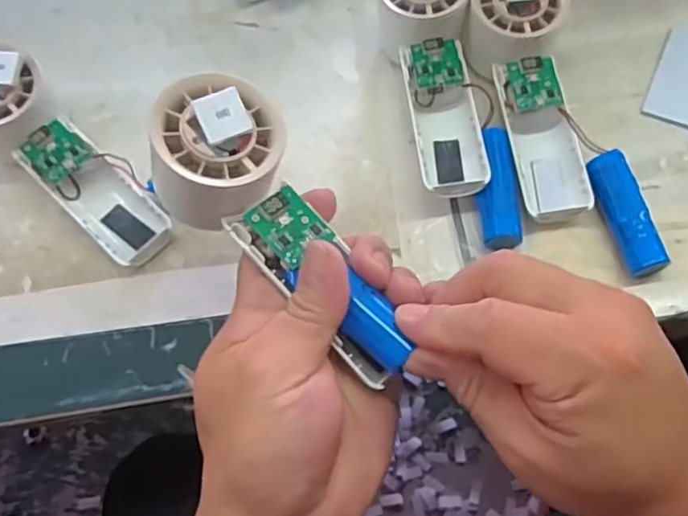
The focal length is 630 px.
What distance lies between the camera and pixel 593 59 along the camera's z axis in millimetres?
414

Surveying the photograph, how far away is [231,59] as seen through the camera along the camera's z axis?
0.43 metres

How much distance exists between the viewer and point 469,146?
1.202 ft

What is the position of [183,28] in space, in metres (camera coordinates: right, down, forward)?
(-0.112, -0.160, 0.444)

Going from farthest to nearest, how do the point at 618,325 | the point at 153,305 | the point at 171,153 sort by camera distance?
the point at 153,305 > the point at 171,153 > the point at 618,325

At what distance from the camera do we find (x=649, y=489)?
0.705 ft

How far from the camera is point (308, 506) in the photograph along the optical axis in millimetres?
243

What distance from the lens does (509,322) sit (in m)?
0.22

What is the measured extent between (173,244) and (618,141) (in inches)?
10.97

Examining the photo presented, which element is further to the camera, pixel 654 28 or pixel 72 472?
pixel 72 472

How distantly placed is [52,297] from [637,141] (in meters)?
0.36

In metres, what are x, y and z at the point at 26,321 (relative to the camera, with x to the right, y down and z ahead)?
(-0.182, 0.036, 0.368)

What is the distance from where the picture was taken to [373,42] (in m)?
0.42

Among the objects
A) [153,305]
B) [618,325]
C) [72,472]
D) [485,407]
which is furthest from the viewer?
[72,472]

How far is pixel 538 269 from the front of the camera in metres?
0.24

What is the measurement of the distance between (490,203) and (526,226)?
2.8 centimetres

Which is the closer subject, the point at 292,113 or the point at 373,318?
the point at 373,318

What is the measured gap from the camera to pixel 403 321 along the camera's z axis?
257 millimetres

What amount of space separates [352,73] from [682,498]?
310 millimetres

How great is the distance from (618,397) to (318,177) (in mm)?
235

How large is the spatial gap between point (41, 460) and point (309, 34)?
35.23 inches

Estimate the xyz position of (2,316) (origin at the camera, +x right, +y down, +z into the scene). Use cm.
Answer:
(-19.7, 3.4, 37.0)

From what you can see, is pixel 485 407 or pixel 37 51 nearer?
pixel 485 407
